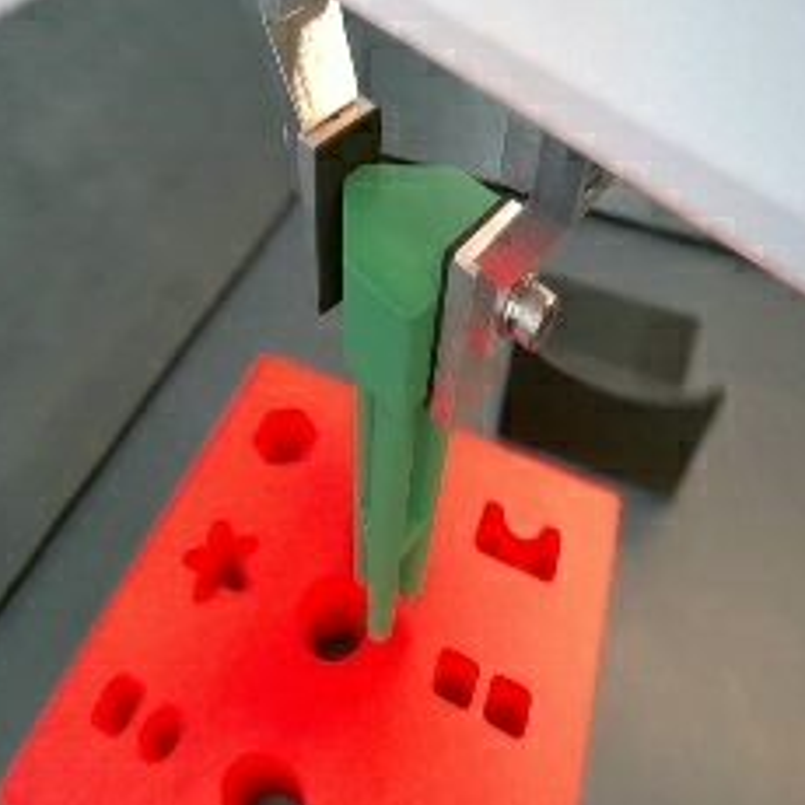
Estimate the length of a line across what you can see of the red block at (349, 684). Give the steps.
Physical size ~ 22.5 cm
Opposite edges: (118, 594), (577, 774)
Size in pixels = sqrt((577 - 118)**2 + (774 - 594)**2) = 493 px
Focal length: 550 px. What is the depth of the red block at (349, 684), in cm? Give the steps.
Distance from the camera = focal length * physical size / size in pixels = 550 * 22.5 / 493 = 25.1 cm
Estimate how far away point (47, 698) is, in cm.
30.4
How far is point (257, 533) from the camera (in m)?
0.294
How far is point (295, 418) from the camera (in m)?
0.341
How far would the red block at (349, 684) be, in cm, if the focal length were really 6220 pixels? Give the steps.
Distance from the camera = focal length * physical size / size in pixels = 6220 * 22.5 / 493 = 283.9 cm
